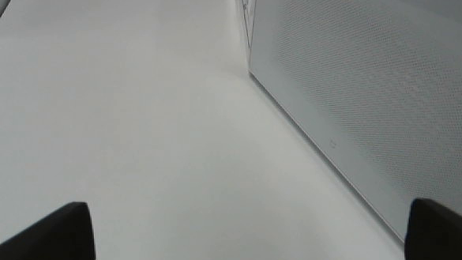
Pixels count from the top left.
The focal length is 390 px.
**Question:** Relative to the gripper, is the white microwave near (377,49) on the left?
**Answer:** no

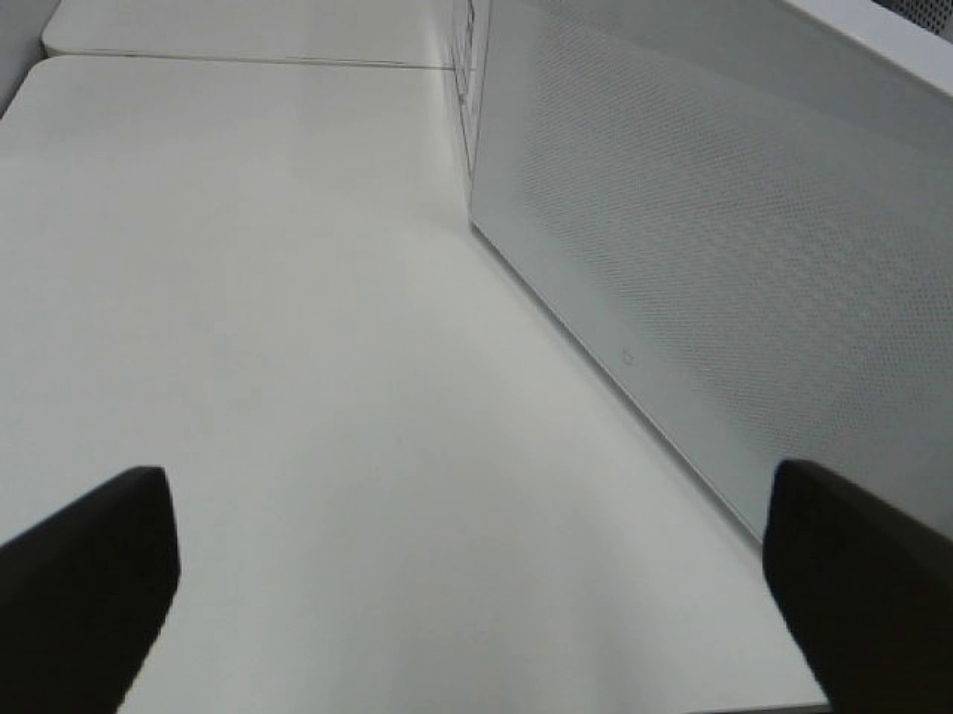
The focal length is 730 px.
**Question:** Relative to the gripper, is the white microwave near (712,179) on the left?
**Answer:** no

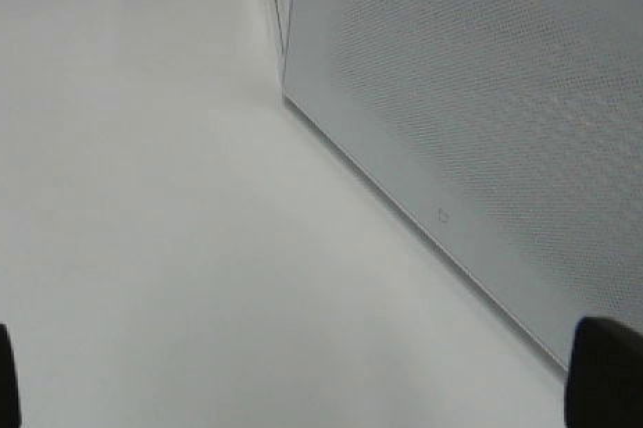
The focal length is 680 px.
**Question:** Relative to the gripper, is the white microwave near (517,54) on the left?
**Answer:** no

